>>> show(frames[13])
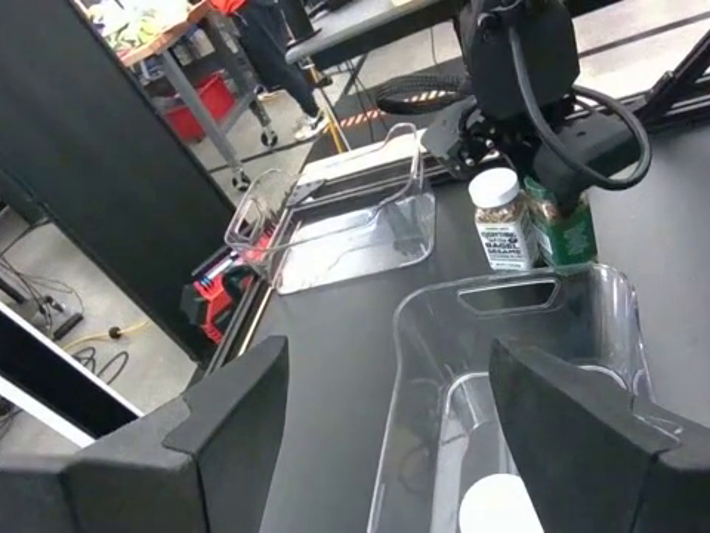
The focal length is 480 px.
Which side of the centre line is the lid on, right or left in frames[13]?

Right

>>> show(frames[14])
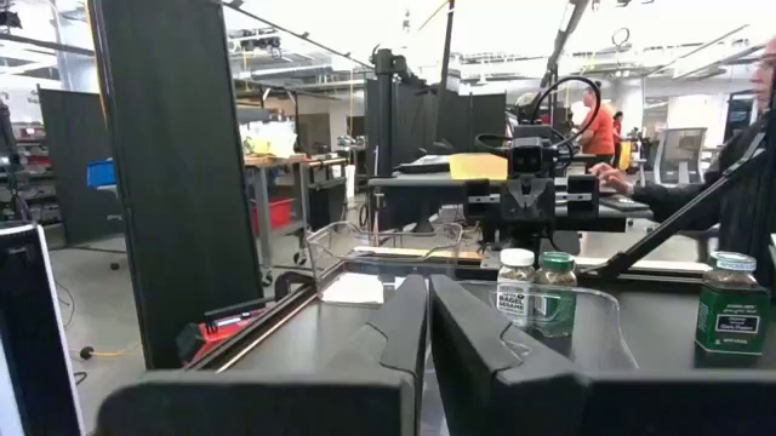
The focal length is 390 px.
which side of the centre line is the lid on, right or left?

Right

